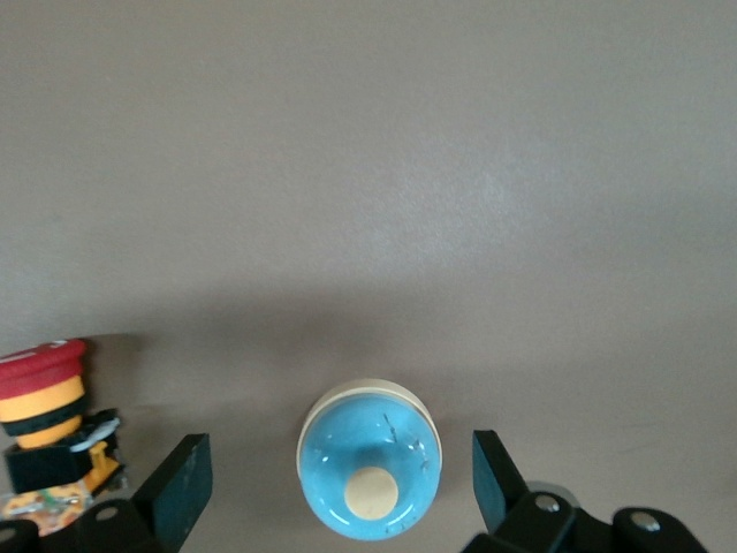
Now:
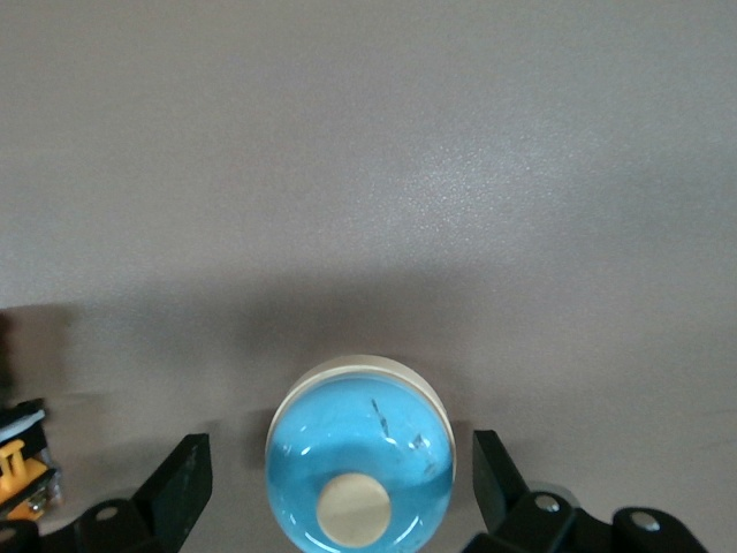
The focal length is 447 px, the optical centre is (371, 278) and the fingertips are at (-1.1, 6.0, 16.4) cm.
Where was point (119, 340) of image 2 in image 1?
[177, 360]
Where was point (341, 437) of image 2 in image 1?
[360, 442]
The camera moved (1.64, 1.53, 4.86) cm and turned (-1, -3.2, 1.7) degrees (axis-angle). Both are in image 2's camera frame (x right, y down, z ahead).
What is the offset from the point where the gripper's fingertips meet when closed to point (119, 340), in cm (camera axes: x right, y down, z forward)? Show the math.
In image 1: (177, 360)
Lens distortion: small
Without the rotation = (177, 360) rotated by (1, 3.2, -1.7) degrees = (209, 355)
Shift in x = 209 - 119 = 90 px
Pixels from centre = 209 - 371 = -162 px
Depth = (focal length × move right - pixels from centre × move ahead) / shift = (447 × 1.64 - (-162) × 4.86) / 90 = (733.08 - (-787.32)) / 90 = 1520.4 / 90 = 16.9 cm
Right of the camera = (x - centre x) × depth / focal length = (119 - 371) × 16.9 / 447 = -9.5 cm
Down from the camera = (y - centre y) × depth / focal length = (340 - 278) × 16.9 / 447 = 2.3 cm
From the fingertips = (right, down, depth) - fingertips = (-9.5, 2.3, 16.9) - (-1.1, 6.0, 16.4) = (-8.4, -3.7, 0.5) cm
Between the fingers? no
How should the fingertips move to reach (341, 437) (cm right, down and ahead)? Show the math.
In image 1: (360, 442)
Lens distortion: small
Without the rotation = (360, 442) rotated by (1, 3.2, -1.7) degrees = (390, 433)
Shift in x = 390 - 341 = 49 px
Pixels from centre = 390 - 371 = 19 px
Depth = (focal length × move right - pixels from centre × move ahead) / shift = (447 × 1.64 - 19 × 4.86) / 49 = (733.08 - 92.34) / 49 = 640.74 / 49 = 13.1 cm
Right of the camera = (x - centre x) × depth / focal length = (341 - 371) × 13.1 / 447 = -0.9 cm
Down from the camera = (y - centre y) × depth / focal length = (437 - 278) × 13.1 / 447 = 4.7 cm
From the fingertips = (right, down, depth) - fingertips = (-0.9, 4.7, 13.1) - (-1.1, 6.0, 16.4) = (0.2, -1.3, -3.3) cm
Between the fingers? maybe
